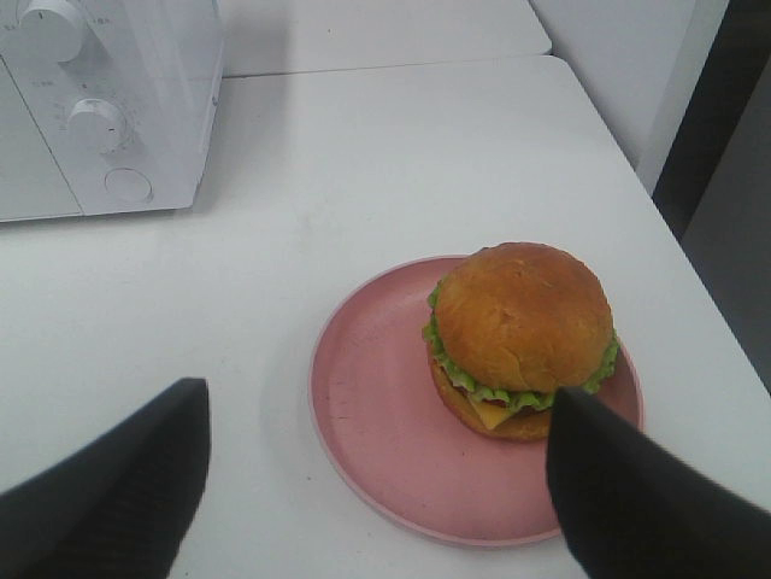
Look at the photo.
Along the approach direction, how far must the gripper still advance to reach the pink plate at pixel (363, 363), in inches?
10.4 in
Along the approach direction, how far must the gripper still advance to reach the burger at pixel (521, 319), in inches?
7.5 in
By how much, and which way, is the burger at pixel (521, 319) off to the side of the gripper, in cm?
7.1 cm right
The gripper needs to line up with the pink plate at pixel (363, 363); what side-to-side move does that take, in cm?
1.4 cm left
